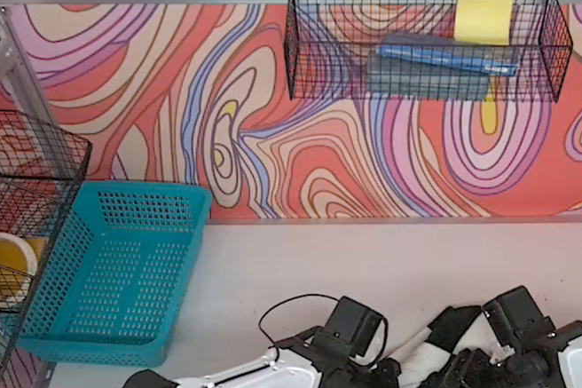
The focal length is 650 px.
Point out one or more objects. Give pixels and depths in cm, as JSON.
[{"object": "teal plastic basket", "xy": [112, 288], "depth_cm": 112.9}, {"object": "blue pen in basket", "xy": [425, 55], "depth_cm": 89.4}, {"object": "yellow sticky note pad", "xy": [480, 18], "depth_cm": 90.9}, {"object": "yellow white cup", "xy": [2, 267], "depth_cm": 71.5}]
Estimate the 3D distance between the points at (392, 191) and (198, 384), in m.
0.74
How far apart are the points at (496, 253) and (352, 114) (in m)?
0.37
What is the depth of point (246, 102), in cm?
107.5
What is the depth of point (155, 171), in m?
1.18
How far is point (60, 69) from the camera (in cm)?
101.2
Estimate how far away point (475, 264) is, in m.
1.23
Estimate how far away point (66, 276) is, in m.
1.10
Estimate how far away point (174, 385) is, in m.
0.54
